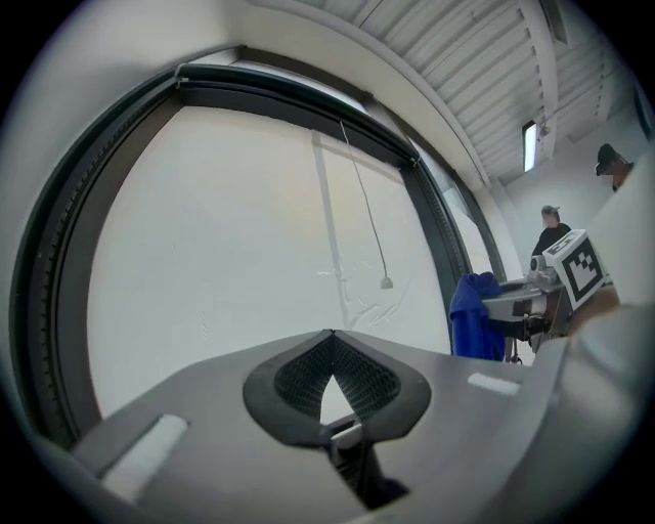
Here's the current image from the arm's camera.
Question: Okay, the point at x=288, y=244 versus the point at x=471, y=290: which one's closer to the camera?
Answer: point at x=471, y=290

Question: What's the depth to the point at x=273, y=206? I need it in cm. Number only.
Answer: 25.4

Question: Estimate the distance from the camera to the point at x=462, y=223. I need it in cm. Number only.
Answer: 93.5

